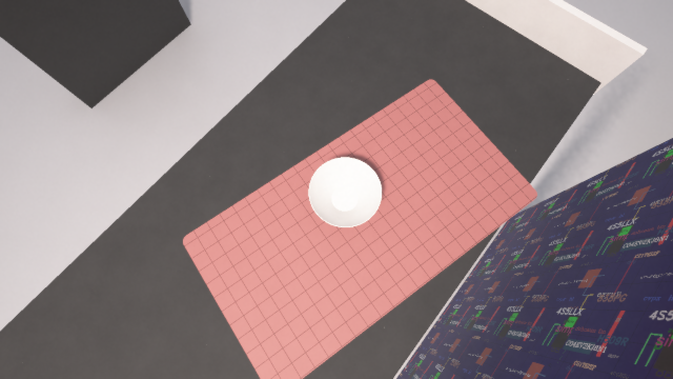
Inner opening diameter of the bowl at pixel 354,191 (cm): 14.6 centimetres
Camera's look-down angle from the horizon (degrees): 72 deg
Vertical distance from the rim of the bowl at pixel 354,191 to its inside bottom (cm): 5.1 centimetres
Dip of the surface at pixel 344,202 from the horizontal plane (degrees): 0 deg
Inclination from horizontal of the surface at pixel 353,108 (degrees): 0 deg
